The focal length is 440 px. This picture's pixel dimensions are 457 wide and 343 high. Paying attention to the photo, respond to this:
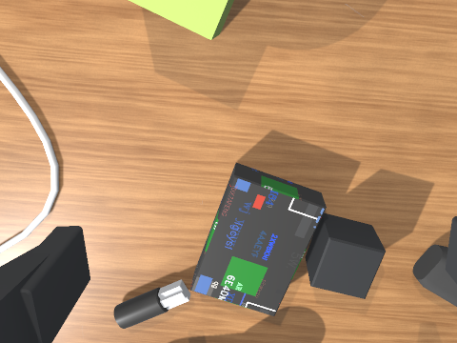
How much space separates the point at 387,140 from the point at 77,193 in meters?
0.17

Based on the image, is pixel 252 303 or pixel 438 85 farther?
pixel 252 303

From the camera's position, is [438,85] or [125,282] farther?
[125,282]

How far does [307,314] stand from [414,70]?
158mm

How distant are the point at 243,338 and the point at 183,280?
56 mm

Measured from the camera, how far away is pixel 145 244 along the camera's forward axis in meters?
0.26

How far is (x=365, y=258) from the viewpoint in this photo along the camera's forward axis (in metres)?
0.22

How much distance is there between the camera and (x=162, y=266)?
265 millimetres

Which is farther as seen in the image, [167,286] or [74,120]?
[167,286]

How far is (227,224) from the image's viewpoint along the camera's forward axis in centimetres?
22.9

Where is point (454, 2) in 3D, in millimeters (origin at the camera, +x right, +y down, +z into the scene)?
(108, -81, 203)

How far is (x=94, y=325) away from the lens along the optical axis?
283mm

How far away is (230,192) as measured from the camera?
222 mm

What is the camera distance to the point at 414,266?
25.0cm

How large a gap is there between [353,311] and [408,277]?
0.04m

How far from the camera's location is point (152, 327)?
0.28 m

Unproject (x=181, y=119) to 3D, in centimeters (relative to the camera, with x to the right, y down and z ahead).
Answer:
(-2.5, -2.7, 23.2)
